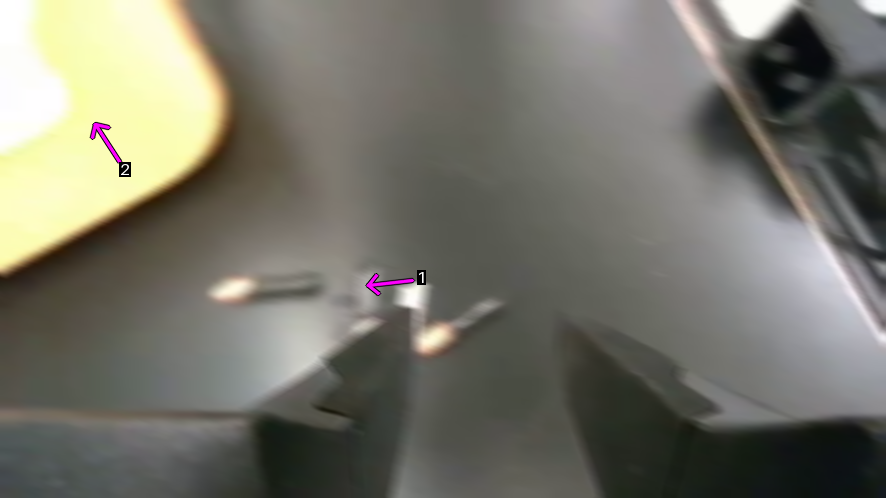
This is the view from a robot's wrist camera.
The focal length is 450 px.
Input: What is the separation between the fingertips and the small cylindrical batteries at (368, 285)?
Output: around 10.8 cm
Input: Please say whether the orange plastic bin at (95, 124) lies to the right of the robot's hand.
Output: no
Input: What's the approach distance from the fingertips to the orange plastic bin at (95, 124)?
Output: around 7.6 cm
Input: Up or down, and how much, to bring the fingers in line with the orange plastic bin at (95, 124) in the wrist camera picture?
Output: up: 4.4 cm
